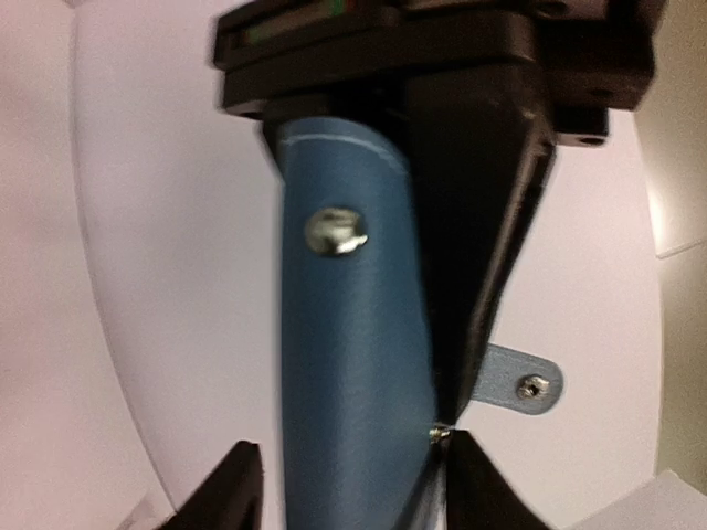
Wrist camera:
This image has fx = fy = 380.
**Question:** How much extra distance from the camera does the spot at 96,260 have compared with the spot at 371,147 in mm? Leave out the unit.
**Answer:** 399

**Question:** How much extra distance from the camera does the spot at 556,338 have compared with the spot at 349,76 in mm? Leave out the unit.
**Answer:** 457

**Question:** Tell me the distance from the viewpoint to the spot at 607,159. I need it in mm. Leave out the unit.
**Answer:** 501

